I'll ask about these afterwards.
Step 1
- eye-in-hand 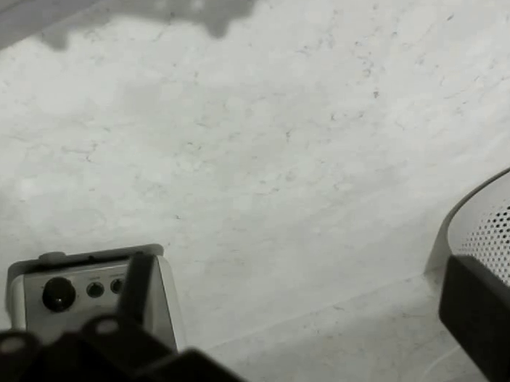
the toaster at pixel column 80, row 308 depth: 470 millimetres.
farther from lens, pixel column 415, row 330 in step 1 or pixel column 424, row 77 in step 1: Pixel column 415, row 330 in step 1.
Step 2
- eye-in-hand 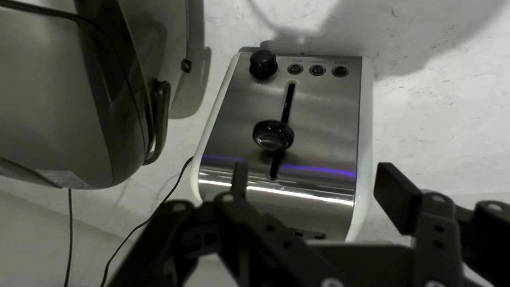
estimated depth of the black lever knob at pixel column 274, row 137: 226 millimetres.
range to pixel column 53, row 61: 157 millimetres.
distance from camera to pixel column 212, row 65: 390 millimetres.
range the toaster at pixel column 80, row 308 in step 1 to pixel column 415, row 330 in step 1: 764 millimetres.
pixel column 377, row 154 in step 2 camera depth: 478 millimetres.
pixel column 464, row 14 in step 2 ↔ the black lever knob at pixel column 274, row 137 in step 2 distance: 211 millimetres.
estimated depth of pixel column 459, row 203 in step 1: 658 millimetres.
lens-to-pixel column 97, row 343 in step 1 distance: 105 millimetres.
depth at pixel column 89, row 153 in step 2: 224 millimetres.
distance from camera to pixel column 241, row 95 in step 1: 401 millimetres.
